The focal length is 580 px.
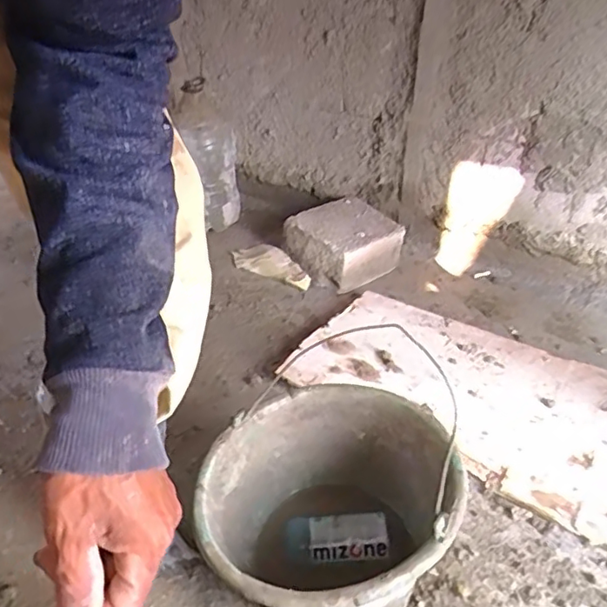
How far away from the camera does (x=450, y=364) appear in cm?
94.3

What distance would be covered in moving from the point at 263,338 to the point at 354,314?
0.572 feet

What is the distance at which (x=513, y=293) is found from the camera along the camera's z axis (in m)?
1.150

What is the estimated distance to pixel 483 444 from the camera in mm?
823

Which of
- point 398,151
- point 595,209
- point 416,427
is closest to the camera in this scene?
point 416,427

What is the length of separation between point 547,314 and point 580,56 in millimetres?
453

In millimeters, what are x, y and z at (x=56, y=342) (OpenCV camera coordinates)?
(-135, 21, 316)

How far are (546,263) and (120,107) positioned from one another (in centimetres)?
101.4

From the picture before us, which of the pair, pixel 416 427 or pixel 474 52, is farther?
pixel 474 52

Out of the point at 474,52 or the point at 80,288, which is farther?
the point at 474,52

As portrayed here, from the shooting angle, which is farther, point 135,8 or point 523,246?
point 523,246

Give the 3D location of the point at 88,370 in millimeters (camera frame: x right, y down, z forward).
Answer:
(-111, 34, 300)

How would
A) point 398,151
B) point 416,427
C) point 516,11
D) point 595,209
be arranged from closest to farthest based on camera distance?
point 416,427 < point 516,11 < point 595,209 < point 398,151

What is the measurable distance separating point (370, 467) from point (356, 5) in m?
0.875

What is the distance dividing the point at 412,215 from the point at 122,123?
1000mm

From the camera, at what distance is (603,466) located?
0.801m

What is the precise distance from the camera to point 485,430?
846 millimetres

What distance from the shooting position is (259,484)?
2.209 ft

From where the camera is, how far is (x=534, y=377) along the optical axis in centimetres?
93.6

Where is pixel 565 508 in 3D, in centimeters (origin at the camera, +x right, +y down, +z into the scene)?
(33.6, 26.3, 74.5)

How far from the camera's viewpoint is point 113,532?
30.0 centimetres

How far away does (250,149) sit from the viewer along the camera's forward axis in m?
1.414

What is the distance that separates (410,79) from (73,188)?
93.5 centimetres
